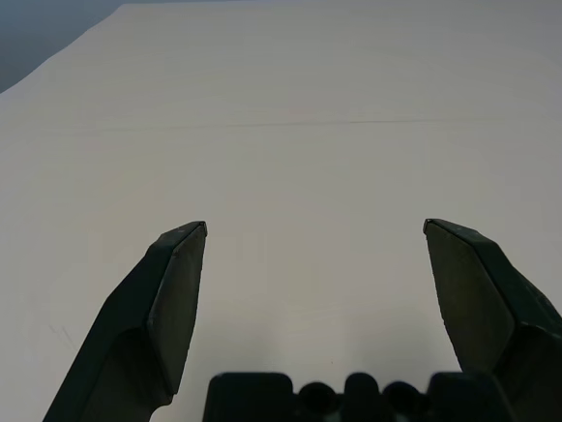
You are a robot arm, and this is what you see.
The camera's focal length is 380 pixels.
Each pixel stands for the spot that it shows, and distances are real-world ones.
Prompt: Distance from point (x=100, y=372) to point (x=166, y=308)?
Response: About 2.2cm apart.

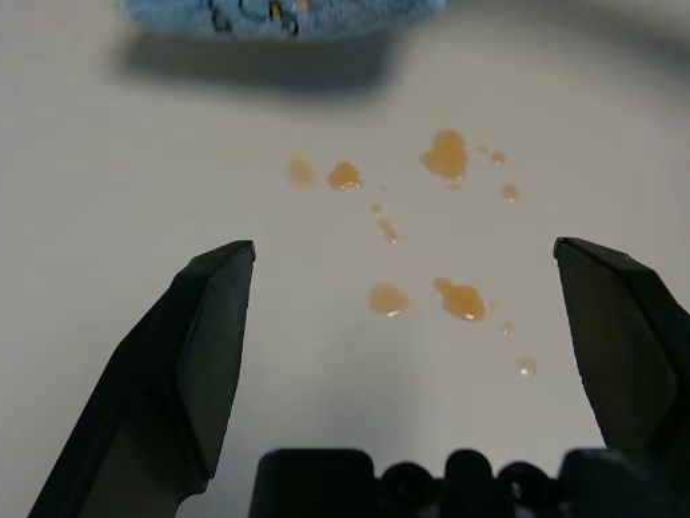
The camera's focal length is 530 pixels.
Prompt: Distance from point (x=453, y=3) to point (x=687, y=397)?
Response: About 36.8cm apart.

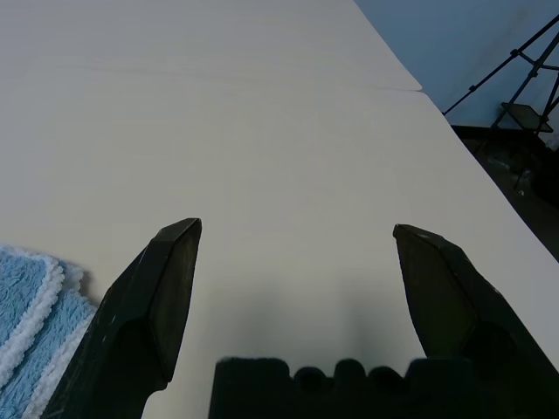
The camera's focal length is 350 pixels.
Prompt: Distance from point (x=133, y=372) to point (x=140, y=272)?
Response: About 2.3cm apart.

